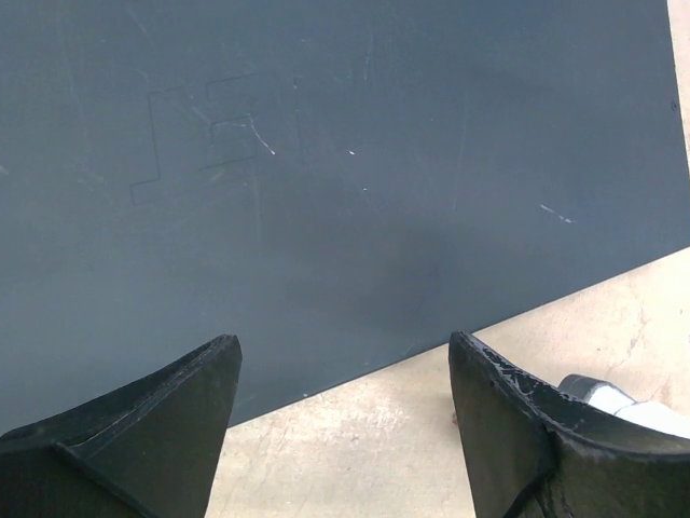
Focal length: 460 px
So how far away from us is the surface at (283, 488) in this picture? Along the camera's viewing axis, the surface at (283, 488) is 29.5 centimetres out.
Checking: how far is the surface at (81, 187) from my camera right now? The estimated depth of the surface at (81, 187) from the camera is 21.2 centimetres.
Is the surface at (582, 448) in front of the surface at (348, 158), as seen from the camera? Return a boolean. True
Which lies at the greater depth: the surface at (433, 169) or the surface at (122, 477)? Of the surface at (433, 169) and the surface at (122, 477), the more distant from the viewpoint is the surface at (433, 169).
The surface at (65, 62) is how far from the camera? From the lens, the surface at (65, 62) is about 20.7 centimetres away.
